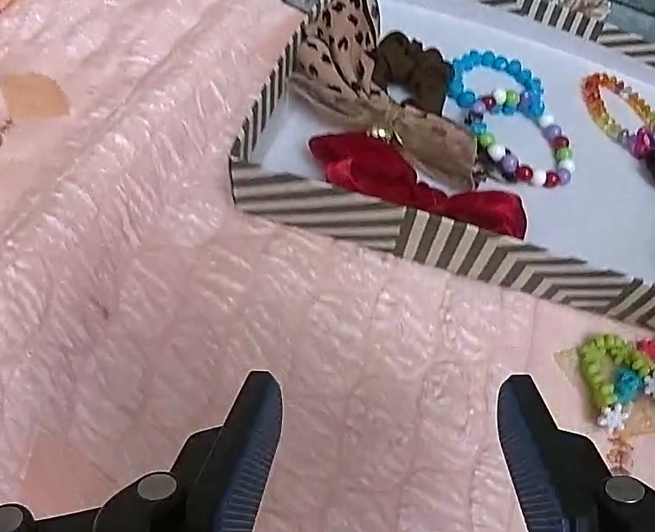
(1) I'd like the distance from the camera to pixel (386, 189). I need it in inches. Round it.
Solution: Pixel (386, 189) sits about 9 in away.
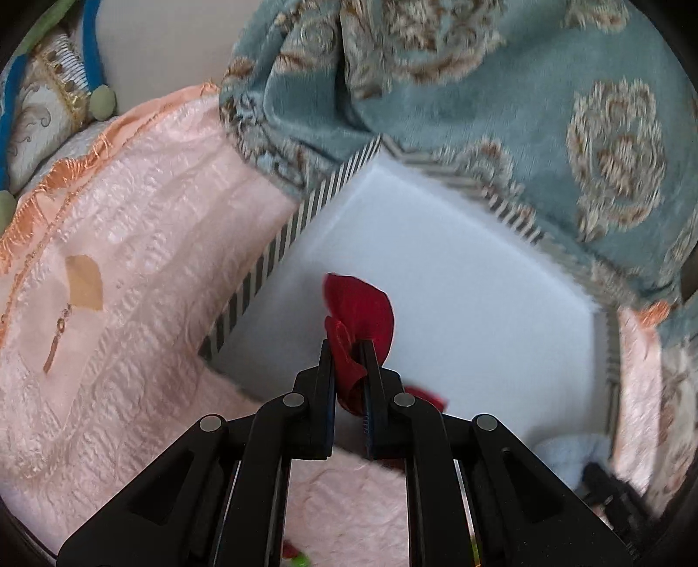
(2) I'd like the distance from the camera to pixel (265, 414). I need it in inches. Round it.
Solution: Pixel (265, 414) sits about 3 in away.
